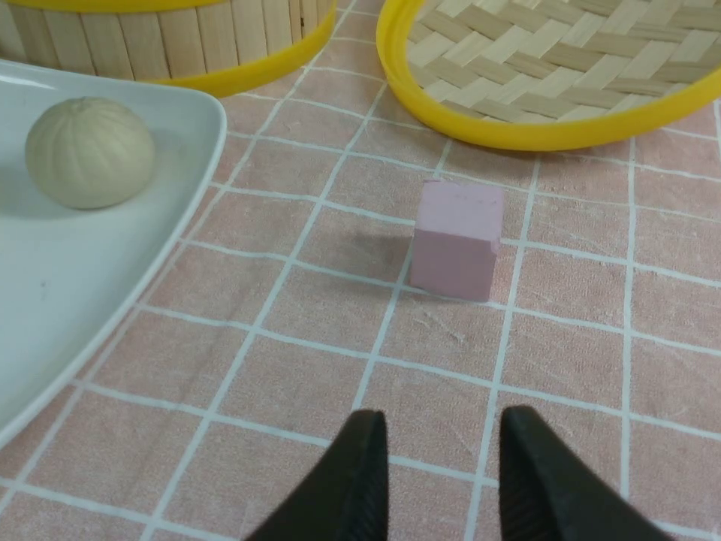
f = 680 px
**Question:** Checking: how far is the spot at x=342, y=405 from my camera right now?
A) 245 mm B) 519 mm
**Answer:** A

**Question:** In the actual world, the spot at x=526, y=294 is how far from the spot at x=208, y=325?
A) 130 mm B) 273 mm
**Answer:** A

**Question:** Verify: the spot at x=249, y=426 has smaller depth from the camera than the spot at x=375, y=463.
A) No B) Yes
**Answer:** A

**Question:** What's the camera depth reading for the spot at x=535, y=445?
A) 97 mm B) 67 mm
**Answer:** A

